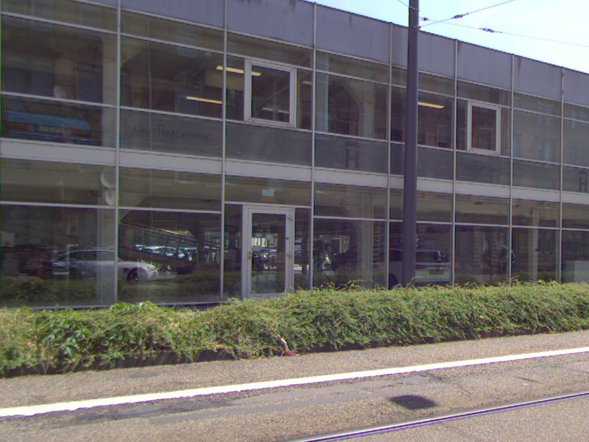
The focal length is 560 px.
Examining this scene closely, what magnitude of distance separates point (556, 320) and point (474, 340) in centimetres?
248

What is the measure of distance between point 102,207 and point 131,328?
5152mm

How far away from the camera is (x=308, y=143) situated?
13.8 metres

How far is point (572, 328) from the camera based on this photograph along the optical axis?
9919 mm

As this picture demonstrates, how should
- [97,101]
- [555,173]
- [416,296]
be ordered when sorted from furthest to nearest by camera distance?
[555,173] → [97,101] → [416,296]

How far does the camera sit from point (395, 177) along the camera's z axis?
14733 millimetres

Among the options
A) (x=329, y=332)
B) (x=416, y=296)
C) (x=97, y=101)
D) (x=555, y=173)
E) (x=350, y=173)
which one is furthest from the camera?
(x=555, y=173)

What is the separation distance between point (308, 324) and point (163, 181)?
654 centimetres

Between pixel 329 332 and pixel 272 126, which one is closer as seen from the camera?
pixel 329 332

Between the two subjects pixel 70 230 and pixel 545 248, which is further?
pixel 545 248

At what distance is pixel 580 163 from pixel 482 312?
34.1ft

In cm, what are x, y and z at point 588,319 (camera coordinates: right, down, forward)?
(596, 191, 1061)

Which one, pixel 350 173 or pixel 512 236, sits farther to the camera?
pixel 512 236

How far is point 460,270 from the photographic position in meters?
20.9

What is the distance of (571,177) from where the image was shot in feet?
57.6

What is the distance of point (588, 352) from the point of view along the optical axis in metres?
7.59

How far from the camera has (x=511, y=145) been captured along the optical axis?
16.6 meters

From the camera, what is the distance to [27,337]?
24.1ft

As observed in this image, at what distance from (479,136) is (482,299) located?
12896 millimetres

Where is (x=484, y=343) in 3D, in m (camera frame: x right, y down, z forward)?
(3.01, 1.86, 8.51)

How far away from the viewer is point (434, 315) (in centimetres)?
924

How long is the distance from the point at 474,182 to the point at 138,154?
29.6ft

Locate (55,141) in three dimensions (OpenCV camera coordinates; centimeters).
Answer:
(-482, -156, 1250)
